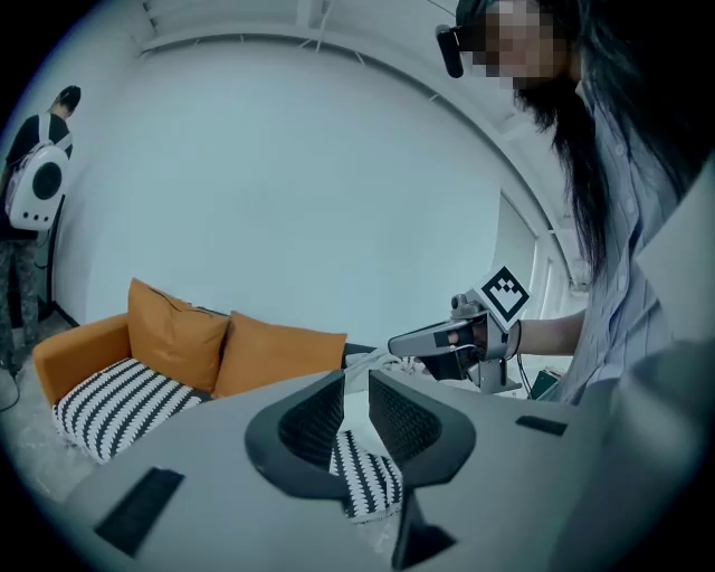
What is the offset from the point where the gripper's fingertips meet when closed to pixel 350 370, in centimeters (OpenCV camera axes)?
(-4.6, 34.1, 65.4)

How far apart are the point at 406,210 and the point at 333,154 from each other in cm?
50.5

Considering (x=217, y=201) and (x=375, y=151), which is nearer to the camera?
(x=217, y=201)

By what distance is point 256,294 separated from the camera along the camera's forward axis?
72.0 cm

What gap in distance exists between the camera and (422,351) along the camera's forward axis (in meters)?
0.196

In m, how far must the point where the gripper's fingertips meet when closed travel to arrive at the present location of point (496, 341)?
0.173

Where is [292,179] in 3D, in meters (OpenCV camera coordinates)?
(-0.323, -0.536, 0.709)

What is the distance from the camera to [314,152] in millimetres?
715

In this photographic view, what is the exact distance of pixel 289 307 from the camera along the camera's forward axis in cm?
77.6

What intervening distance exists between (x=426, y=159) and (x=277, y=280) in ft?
3.832

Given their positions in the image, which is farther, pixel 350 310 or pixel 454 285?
pixel 454 285

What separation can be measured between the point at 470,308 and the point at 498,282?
0.170ft

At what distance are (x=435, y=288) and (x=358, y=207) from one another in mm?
701

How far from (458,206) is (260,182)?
1241mm

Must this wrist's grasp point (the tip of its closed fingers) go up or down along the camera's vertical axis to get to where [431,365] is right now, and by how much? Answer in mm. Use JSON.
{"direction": "down", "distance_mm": 68}

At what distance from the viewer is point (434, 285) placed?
1.045 m

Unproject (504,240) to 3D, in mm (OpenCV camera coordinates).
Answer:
(1455, -479, 1336)

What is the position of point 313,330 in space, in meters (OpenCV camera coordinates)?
(-0.226, 0.209, 0.818)

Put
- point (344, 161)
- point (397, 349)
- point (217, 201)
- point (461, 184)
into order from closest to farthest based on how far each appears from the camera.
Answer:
point (397, 349)
point (217, 201)
point (344, 161)
point (461, 184)

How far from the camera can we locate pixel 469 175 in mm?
1032

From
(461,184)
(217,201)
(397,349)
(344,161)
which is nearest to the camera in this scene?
(397,349)

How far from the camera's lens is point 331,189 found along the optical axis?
76.8 centimetres

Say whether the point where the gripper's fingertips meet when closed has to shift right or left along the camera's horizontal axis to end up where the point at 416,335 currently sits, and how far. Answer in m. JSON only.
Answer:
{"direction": "right", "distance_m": 0.066}

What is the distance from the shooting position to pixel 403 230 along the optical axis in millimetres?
918

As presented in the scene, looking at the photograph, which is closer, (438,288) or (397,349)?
(397,349)

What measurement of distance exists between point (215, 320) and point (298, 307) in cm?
37.1

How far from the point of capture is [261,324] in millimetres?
653
